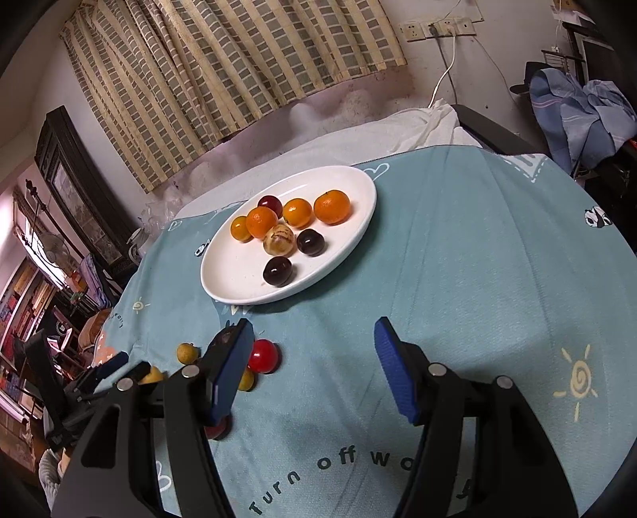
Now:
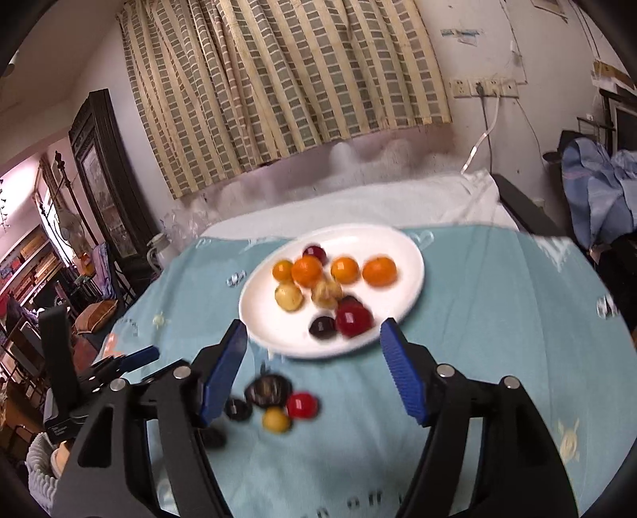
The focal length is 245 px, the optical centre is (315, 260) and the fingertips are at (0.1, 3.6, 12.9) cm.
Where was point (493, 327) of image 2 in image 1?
[461, 240]
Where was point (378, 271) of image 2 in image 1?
[328, 205]
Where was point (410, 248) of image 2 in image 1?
[362, 179]
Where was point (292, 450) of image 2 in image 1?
[258, 408]
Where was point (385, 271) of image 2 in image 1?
[336, 203]
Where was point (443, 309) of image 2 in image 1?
[402, 230]
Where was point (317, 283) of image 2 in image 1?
[269, 230]
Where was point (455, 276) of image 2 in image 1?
[412, 196]
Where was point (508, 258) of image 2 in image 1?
[471, 172]
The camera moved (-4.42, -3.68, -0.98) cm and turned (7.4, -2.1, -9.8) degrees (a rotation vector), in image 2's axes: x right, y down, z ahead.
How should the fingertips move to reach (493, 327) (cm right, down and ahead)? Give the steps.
In image 1: (461, 240)
Lens distortion: too large to triangulate
Depth by eye ≈ 18.7 cm
Right of the camera ≈ 17.4 cm
Down from the camera ≈ 6.6 cm
From the fingertips = (right, down, depth) - fingertips = (17.4, 6.6, 18.7) - (0.1, 3.6, 12.9) = (17.3, 3.0, 5.8) cm
Between the fingers? no
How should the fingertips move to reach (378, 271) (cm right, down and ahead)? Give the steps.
In image 1: (328, 205)
Lens distortion: small
Corrected for the turn = (328, 205) rotated by (-7.4, 2.1, 9.8) degrees = (343, 241)
Disparity in x = 343 - 378 = -35 px
Pixels from centre = 343 - 315 = 28 px
Depth = (focal length * move right - pixels from centre * move ahead) / disparity = (245 * (-4.42) - 28 * (-0.98)) / (-35) = (-1082.9 - (-27.44)) / (-35) = -1055.46 / (-35) = 30.2 cm
Right of the camera = (x - centre x) * depth / focal length = (378 - 315) * 30.2 / 245 = 7.8 cm
Down from the camera = (y - centre y) * depth / focal length = (271 - 260) * 30.2 / 245 = 1.4 cm
From the fingertips = (right, down, depth) - fingertips = (7.8, 1.4, 30.2) - (0.1, 3.6, 12.9) = (7.7, -2.2, 17.3) cm
Between the fingers? no
